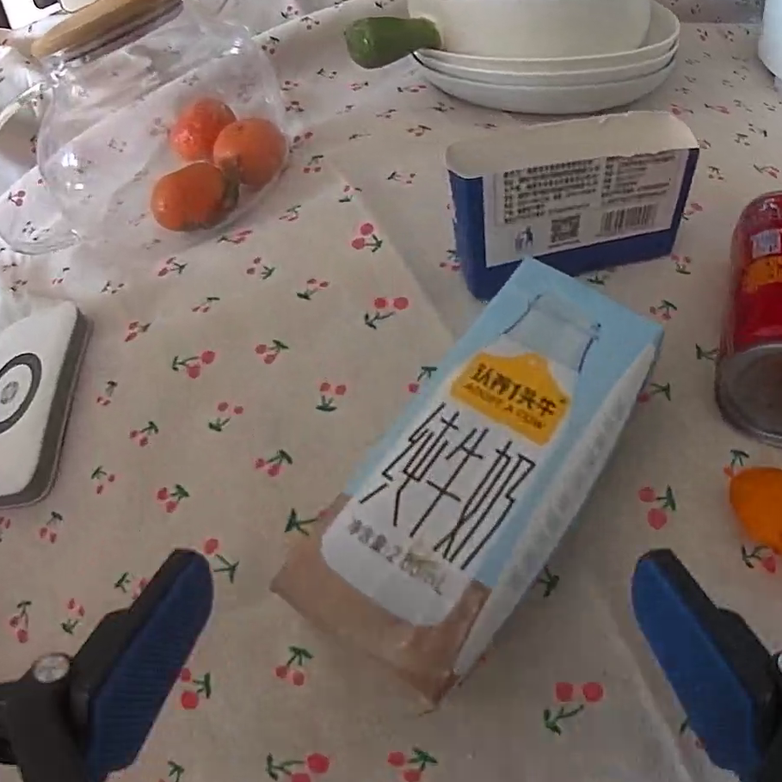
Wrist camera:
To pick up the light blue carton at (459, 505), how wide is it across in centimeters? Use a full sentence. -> Measured across, the light blue carton at (459, 505) comes to 4.8 centimeters.
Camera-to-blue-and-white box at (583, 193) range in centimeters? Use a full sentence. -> Looking through the camera, the blue-and-white box at (583, 193) is about 16.2 centimeters away.
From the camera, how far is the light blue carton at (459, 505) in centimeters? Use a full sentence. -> The estimated depth of the light blue carton at (459, 505) from the camera is 11.7 centimeters.
